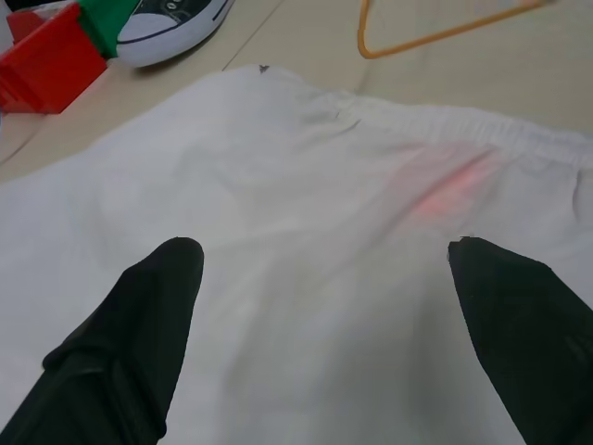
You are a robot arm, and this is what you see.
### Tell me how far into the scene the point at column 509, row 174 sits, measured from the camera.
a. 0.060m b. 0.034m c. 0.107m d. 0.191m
d

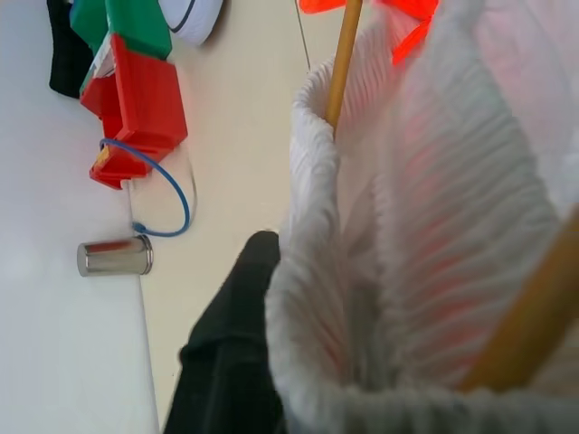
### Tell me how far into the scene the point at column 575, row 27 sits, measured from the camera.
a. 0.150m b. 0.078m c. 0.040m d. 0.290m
a

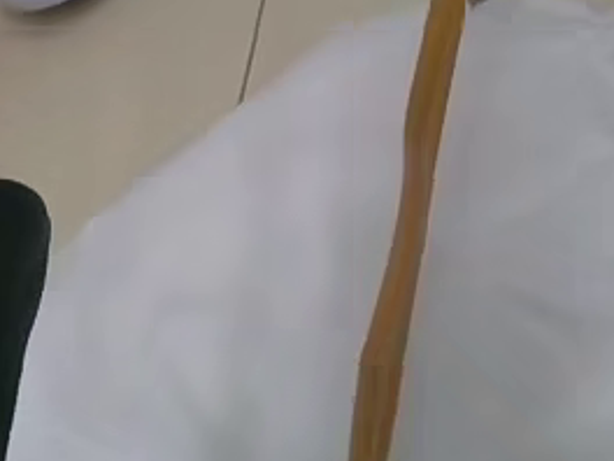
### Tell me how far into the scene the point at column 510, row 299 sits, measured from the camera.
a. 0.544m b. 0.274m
b

